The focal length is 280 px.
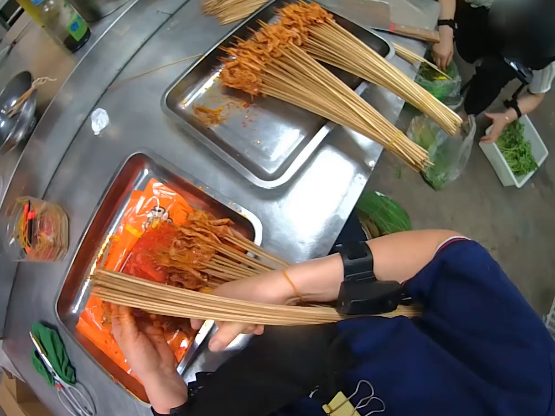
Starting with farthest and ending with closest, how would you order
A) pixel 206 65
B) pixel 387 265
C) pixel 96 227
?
pixel 206 65, pixel 96 227, pixel 387 265

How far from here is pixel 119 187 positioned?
45.1cm

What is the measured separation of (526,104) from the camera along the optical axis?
0.711m

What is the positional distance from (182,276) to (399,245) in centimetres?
31.1

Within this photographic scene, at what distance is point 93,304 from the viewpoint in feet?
1.436

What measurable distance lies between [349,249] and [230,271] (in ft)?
0.584

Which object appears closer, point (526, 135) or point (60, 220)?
point (60, 220)

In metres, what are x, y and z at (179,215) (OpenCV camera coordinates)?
(-0.162, 0.013, 0.448)

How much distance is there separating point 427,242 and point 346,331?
5.56 inches

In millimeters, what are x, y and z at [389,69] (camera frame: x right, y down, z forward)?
(182, -228, 395)

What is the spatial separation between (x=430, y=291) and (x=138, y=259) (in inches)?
17.76

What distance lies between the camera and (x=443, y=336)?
0.556 feet

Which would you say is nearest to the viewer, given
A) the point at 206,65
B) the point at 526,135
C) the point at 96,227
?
the point at 96,227

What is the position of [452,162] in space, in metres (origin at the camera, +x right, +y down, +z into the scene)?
(0.717, -0.185, 0.984)

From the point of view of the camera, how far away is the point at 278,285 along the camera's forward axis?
29.3 centimetres

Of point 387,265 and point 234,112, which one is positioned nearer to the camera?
point 387,265

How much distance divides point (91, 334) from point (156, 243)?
244 mm

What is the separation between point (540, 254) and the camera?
1013 millimetres

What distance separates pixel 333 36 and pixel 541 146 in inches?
53.22

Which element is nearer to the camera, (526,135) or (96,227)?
(96,227)

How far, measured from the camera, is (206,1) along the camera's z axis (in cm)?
54.0

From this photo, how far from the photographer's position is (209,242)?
40.1 cm

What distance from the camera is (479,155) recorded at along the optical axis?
1040mm
